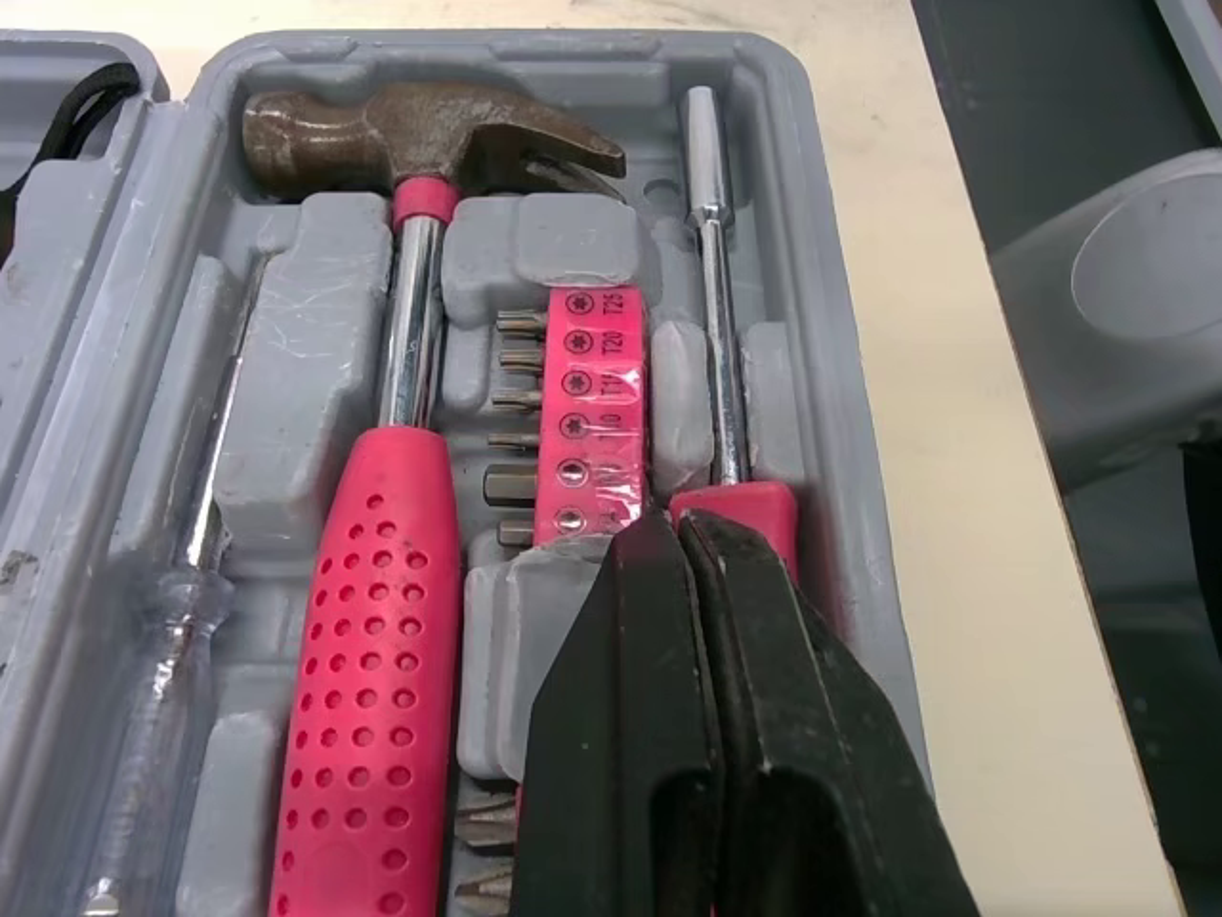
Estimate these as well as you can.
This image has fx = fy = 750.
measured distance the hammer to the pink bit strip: 4 cm
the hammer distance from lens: 10 cm
